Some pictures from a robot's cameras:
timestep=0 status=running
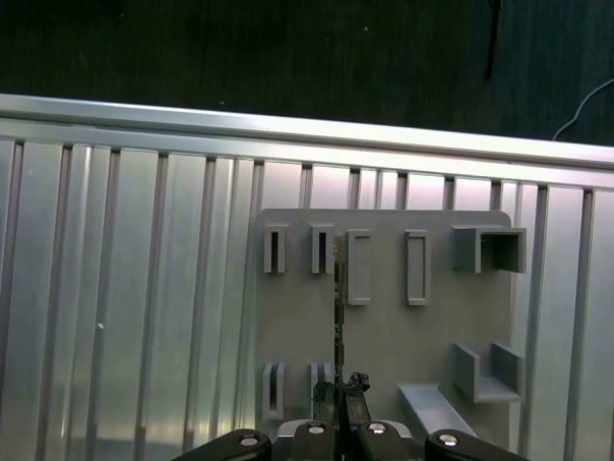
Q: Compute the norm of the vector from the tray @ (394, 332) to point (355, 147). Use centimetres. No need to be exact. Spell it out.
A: fifteen centimetres
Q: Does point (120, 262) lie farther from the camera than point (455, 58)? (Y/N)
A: N
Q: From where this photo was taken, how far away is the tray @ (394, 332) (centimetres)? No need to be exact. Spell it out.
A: thirty-two centimetres
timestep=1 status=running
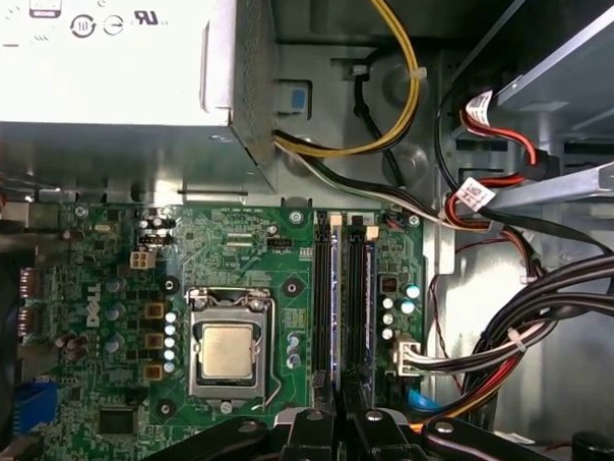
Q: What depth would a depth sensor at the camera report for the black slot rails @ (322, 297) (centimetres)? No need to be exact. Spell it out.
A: twenty-four centimetres
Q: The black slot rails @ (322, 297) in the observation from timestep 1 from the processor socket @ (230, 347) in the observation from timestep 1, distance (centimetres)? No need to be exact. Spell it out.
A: six centimetres
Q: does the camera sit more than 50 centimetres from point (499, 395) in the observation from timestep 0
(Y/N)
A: N
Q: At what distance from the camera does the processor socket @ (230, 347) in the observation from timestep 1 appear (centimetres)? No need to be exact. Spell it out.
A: twenty-four centimetres
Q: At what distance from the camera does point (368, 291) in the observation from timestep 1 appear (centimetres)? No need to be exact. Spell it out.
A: twenty-three centimetres
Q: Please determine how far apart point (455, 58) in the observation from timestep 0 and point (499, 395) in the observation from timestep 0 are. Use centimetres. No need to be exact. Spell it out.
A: one hundred ten centimetres
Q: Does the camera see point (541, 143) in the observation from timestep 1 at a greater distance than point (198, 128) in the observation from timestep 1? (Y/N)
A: Y
